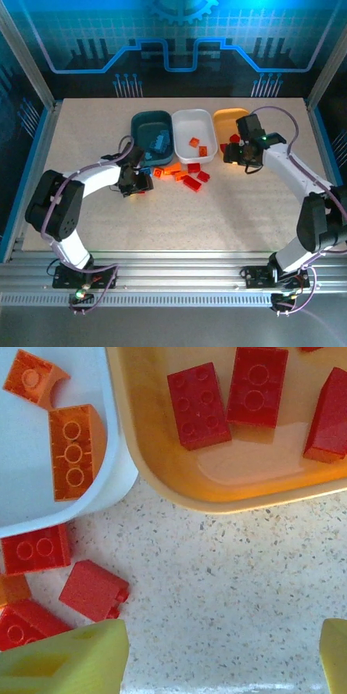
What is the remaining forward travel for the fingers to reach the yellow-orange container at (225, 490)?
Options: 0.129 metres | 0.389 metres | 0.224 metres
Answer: 0.129 metres
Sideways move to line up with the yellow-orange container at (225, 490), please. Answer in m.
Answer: right by 0.003 metres
